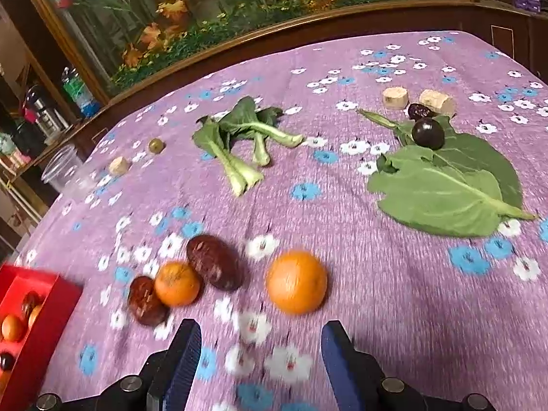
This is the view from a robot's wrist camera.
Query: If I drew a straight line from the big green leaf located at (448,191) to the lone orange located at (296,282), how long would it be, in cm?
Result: 12.3
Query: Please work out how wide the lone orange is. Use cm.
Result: 3.6
